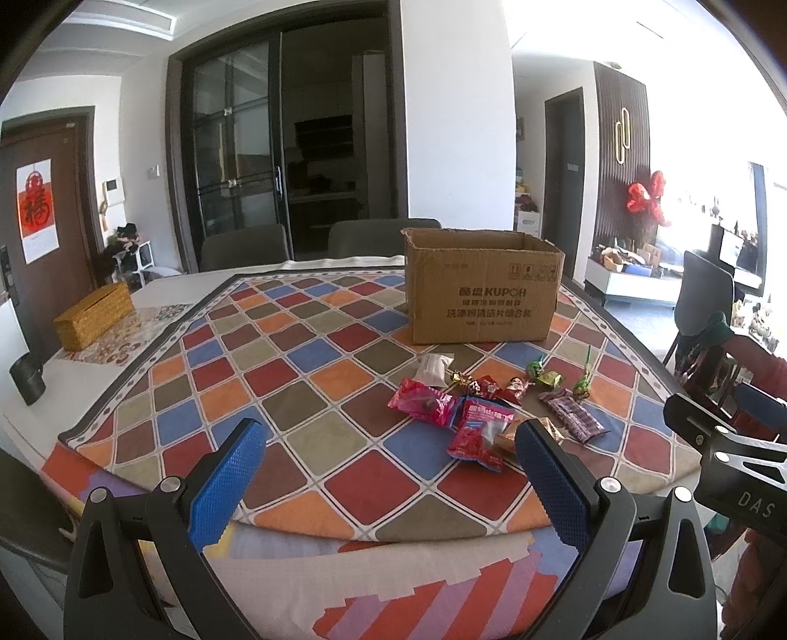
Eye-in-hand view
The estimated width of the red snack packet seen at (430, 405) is 37 mm.
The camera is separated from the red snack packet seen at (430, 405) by 315 mm.
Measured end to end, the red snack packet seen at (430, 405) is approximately 70 mm.
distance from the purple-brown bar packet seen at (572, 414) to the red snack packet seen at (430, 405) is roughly 173 mm
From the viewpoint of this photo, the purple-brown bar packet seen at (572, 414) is 302 mm away.
